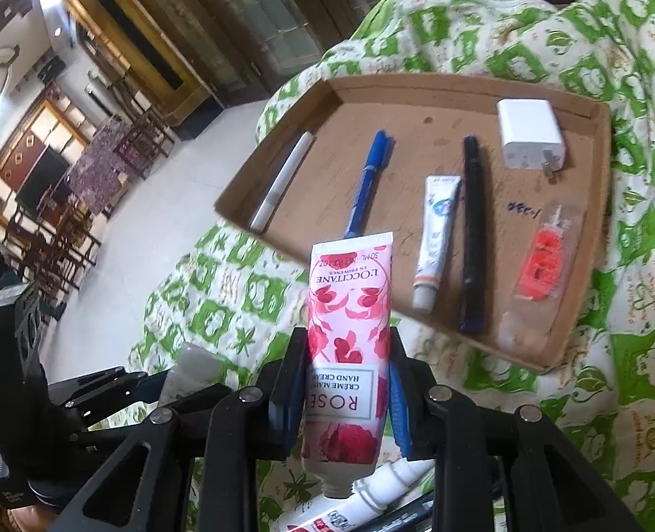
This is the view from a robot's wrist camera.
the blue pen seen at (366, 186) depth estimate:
232mm.
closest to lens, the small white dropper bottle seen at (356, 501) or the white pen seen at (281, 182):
The small white dropper bottle.
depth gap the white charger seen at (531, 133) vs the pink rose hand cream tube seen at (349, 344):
57mm.
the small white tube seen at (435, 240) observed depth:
181mm.
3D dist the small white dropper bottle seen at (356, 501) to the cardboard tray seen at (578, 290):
155mm.
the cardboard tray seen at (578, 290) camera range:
108mm.
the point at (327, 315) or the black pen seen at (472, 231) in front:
The point at (327, 315).
